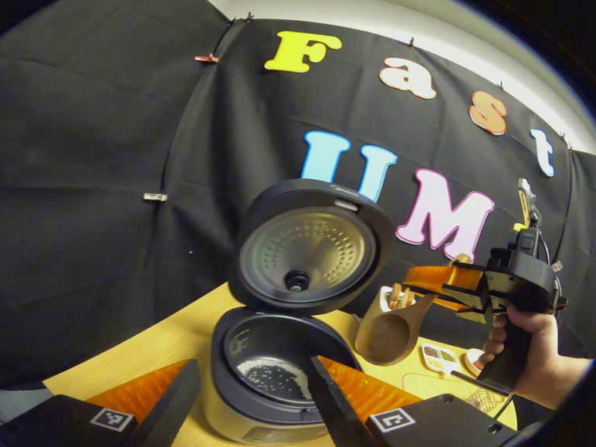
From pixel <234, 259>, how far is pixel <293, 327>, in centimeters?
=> 17.8
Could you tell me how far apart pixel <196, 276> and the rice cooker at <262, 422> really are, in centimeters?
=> 83.2
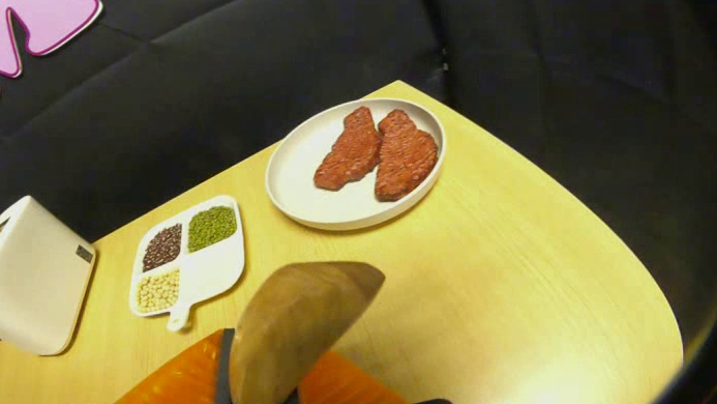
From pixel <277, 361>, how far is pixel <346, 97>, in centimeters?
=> 61.3
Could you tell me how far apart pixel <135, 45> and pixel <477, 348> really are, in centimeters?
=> 58.6
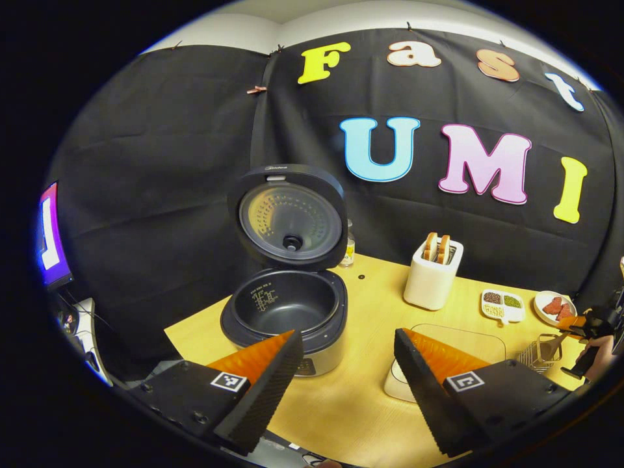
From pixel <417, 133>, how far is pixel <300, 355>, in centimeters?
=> 78.8
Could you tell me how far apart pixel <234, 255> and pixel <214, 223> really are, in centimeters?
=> 23.0
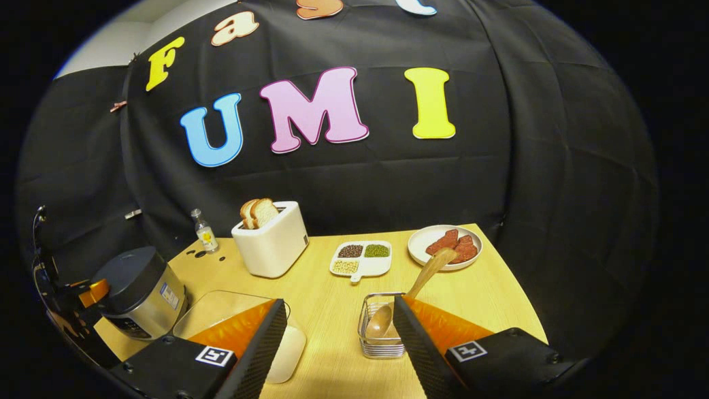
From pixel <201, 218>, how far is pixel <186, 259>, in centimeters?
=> 23.0
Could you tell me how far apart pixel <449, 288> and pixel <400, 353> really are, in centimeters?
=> 20.2
